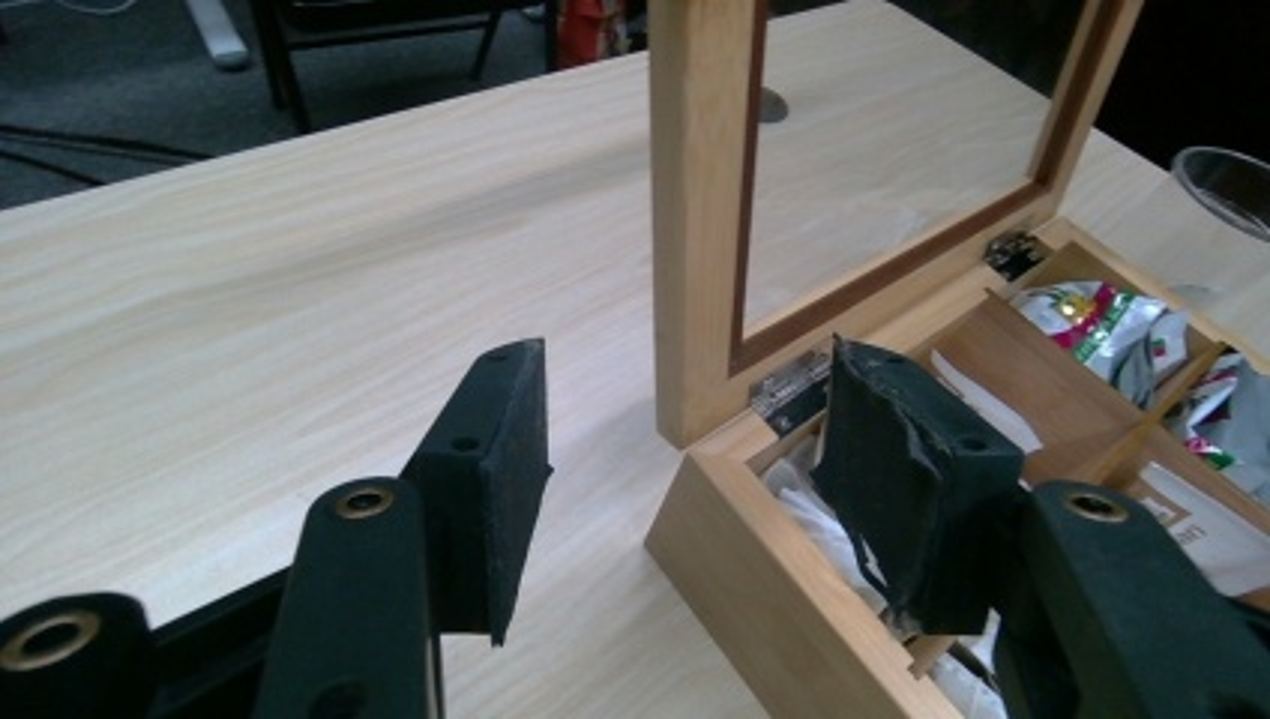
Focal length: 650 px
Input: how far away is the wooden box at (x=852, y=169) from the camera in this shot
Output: Approx. 19.8 cm
